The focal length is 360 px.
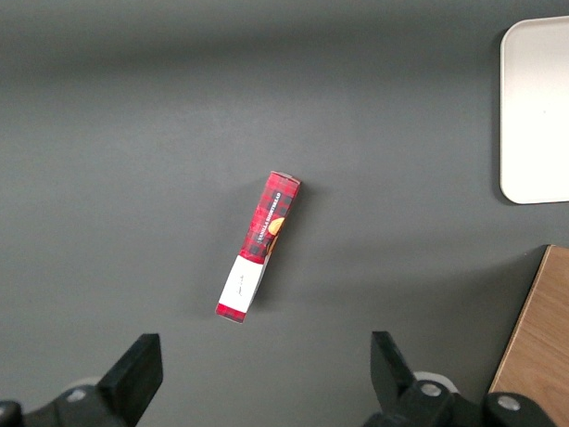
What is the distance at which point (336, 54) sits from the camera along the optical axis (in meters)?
0.529

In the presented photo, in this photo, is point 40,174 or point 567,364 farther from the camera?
point 40,174

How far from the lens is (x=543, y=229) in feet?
1.791

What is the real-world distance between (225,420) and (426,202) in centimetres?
49.0

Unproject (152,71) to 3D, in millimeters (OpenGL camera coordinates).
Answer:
(-198, 212, -544)

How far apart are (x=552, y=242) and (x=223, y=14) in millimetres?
608

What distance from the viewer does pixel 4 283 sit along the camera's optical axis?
58.9cm

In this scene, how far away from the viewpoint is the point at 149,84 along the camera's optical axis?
547 millimetres

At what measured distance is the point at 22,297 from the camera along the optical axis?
1.936 ft

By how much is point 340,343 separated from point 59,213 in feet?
1.628

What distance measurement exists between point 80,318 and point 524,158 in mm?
746

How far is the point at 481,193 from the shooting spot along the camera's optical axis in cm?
54.3

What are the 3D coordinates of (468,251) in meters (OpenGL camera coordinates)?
(0.287, -0.059, -0.553)

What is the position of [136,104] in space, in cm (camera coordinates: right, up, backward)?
(-22.5, 16.6, -55.1)

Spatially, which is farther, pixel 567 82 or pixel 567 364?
pixel 567 82

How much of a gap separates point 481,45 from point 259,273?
458 millimetres

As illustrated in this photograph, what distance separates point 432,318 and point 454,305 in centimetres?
4.1

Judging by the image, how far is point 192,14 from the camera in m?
0.533

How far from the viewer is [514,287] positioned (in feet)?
1.822

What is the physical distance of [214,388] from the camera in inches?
23.52
